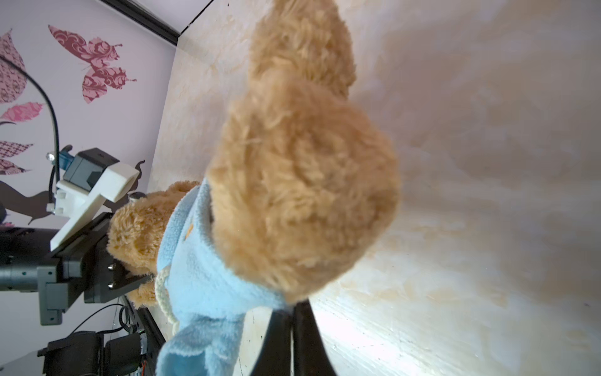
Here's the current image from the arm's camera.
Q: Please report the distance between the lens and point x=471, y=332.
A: 13 cm
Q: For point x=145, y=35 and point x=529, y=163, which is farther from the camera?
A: Point x=145, y=35
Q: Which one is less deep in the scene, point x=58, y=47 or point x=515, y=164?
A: Point x=515, y=164
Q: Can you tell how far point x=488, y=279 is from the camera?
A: 13 cm
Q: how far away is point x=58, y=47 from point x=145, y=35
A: 22 cm
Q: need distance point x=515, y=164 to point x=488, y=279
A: 7 cm
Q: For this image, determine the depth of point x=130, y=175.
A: 22 cm
